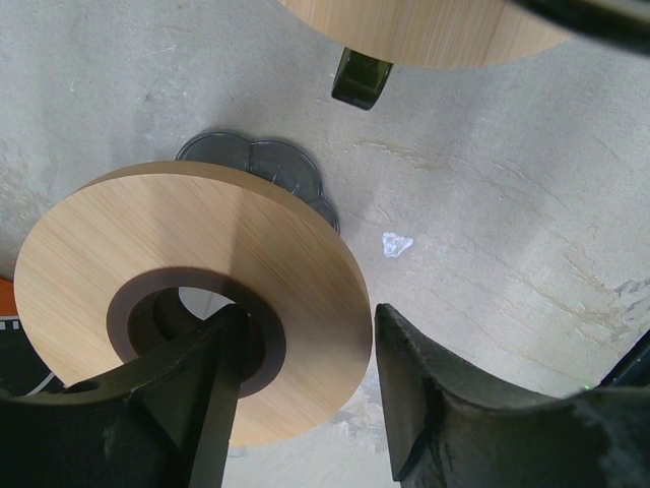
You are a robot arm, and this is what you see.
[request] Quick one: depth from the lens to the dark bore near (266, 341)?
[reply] That's 13.4 cm.
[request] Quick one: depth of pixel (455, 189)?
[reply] That's 20.6 cm.
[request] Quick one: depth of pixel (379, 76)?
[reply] That's 11.2 cm.
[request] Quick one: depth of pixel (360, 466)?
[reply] That's 33.5 cm.
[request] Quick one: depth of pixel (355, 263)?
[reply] That's 13.0 cm.
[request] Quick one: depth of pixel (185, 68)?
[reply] That's 18.0 cm.
